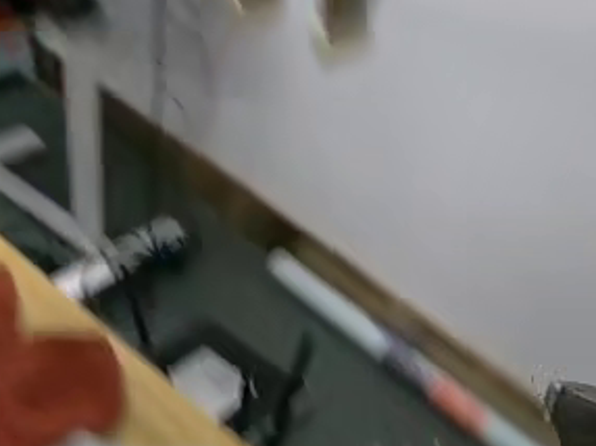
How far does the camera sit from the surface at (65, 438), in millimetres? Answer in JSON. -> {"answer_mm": 330}
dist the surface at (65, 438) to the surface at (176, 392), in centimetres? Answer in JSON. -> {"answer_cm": 5.9}
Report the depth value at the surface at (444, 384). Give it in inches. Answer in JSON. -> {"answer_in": 48.1}
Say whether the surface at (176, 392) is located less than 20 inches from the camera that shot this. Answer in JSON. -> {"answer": true}
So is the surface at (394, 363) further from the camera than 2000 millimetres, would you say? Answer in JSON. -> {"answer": false}
